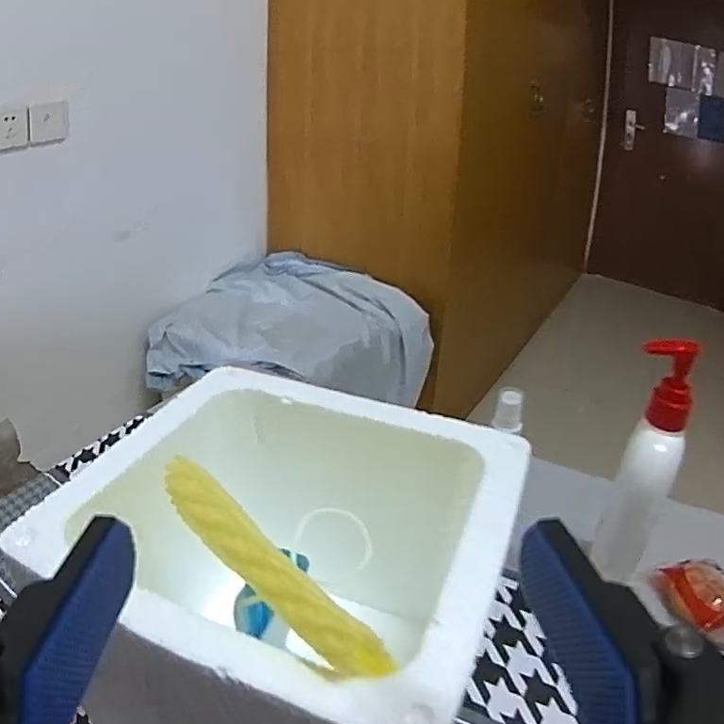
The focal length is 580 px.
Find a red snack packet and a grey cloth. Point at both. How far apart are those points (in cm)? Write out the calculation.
Red snack packet: pixel (703, 597), depth ≈ 32.9 cm
Grey cloth: pixel (290, 316), depth ≈ 140.1 cm
Offset in the image plane ≈ 46.4 cm
Depth offset = 140.1 − 32.9 = 107.2 cm
Distance = √(offset in the image plane² + depth offset²) = √(46.4² + 107.2²) = 116.8 cm
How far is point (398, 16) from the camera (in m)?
1.223
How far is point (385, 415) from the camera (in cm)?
29.1
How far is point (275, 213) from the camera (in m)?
1.679
